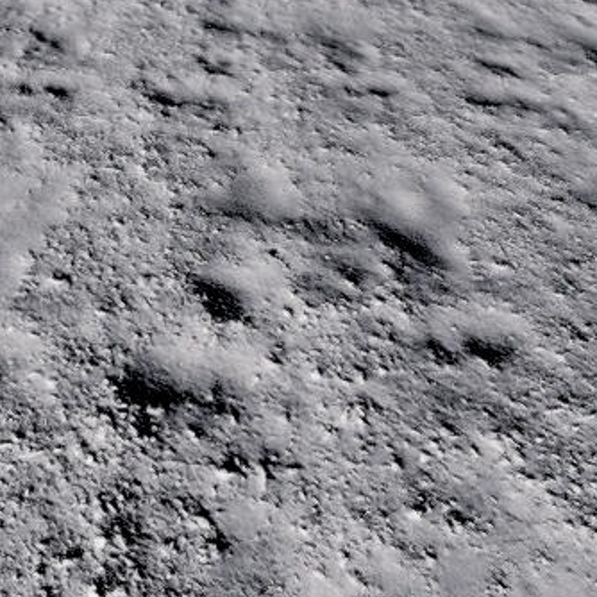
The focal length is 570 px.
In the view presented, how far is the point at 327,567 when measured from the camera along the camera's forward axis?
3713 millimetres

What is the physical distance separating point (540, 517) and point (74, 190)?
5.04 meters

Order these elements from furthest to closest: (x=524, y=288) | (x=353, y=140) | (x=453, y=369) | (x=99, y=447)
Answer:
(x=353, y=140) > (x=524, y=288) > (x=453, y=369) > (x=99, y=447)

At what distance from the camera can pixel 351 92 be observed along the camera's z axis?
7.42 m

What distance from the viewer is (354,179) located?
623 cm

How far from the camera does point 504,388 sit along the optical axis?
4667mm

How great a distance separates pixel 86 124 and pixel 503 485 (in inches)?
223

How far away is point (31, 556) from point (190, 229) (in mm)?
3043

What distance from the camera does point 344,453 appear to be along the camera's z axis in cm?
421

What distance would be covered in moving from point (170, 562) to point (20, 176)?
421 cm

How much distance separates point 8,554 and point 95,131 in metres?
4.55

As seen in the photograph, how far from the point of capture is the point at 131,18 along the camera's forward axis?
27.1 feet

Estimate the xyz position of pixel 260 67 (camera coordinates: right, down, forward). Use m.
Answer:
(-0.54, -3.20, 7.66)

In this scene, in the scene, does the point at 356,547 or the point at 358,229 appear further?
the point at 358,229

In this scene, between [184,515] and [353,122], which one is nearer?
[184,515]

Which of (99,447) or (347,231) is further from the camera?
(347,231)

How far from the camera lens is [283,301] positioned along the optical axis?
506 centimetres

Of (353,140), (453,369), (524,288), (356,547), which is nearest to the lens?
(356,547)

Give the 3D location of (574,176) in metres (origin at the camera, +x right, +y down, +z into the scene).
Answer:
(3.17, -1.43, 6.60)

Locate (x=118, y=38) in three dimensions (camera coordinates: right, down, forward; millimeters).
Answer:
(-2567, -3721, 7849)

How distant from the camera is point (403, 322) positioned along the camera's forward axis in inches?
197

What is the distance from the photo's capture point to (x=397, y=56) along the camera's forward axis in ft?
26.8

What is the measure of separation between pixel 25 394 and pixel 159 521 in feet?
4.72
